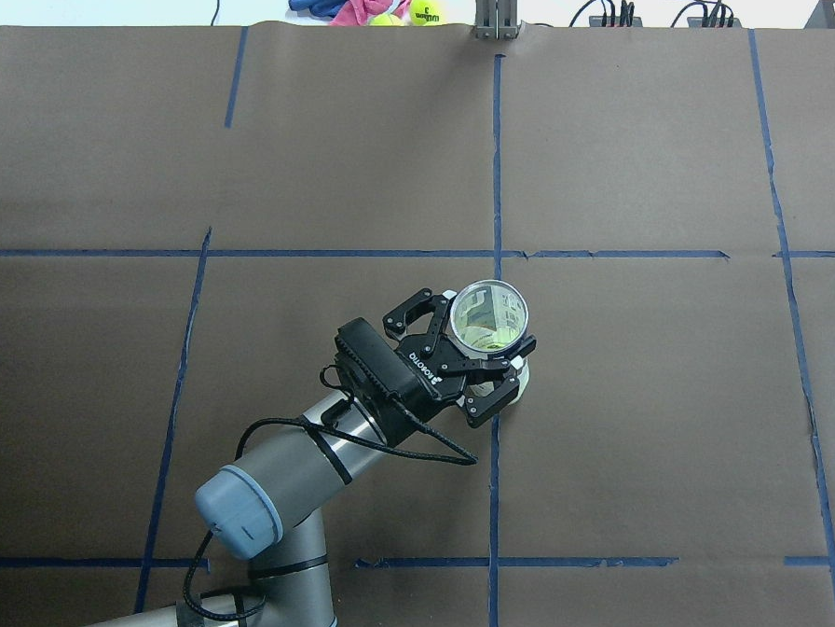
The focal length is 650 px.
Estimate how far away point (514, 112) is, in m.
0.981
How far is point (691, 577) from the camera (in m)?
0.754
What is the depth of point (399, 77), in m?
1.008
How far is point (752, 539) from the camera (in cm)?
76.7
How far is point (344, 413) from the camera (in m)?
0.563
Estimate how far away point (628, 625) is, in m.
0.734
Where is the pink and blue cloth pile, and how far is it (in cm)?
(341, 10), 116.5 cm
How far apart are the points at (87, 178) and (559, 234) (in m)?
0.681
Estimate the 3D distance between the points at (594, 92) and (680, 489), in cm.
59.8
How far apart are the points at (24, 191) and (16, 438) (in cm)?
36.5
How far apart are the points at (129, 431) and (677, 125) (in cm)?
85.8
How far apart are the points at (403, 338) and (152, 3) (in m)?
1.000
